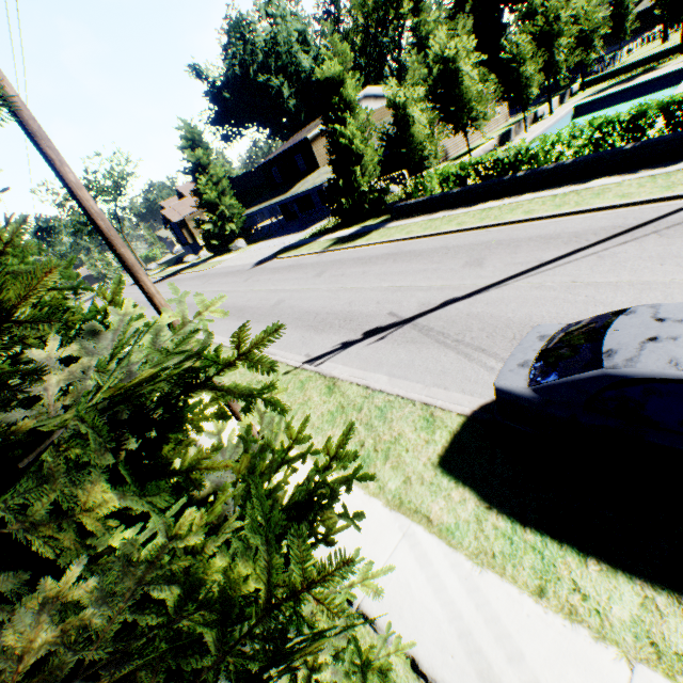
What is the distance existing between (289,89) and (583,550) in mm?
60990

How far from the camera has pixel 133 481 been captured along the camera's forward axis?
1446 millimetres

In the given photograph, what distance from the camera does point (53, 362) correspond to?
6.91ft

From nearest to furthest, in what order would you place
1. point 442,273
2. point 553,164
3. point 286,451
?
point 286,451
point 442,273
point 553,164

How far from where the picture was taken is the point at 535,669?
2.95 metres

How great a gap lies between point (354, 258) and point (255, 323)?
581 cm

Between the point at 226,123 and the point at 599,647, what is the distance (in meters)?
69.5

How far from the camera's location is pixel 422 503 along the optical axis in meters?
4.61

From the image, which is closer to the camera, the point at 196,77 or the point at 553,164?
the point at 553,164

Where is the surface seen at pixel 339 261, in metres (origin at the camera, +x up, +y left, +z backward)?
(3.99, 0.08, -17.12)

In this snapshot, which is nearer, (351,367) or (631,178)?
(351,367)

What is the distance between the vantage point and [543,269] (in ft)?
28.3

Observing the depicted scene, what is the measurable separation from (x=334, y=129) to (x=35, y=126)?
20.9m

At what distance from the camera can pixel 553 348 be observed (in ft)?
14.2

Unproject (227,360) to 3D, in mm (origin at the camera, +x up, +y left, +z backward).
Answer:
(-118, 721, -2166)

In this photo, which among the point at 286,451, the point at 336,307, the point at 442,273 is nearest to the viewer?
the point at 286,451

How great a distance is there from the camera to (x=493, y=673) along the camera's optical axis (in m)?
3.02

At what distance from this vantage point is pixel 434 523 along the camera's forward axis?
4320mm

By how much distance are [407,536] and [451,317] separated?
5.50 meters

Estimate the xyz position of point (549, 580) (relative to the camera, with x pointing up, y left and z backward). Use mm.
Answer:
(-2380, -2072, -3408)

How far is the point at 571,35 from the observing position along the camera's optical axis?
86.3 feet

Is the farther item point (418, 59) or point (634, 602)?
point (418, 59)

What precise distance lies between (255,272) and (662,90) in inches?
1289
